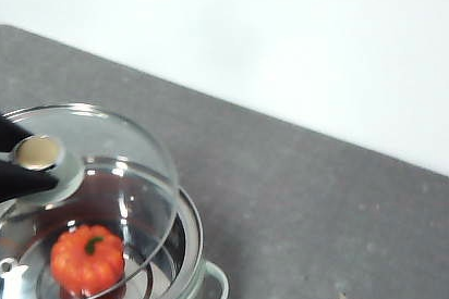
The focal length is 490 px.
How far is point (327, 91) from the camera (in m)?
0.767
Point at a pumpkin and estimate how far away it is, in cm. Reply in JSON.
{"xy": [86, 260], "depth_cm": 51.7}
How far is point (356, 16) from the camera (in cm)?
66.6
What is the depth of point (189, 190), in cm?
72.6
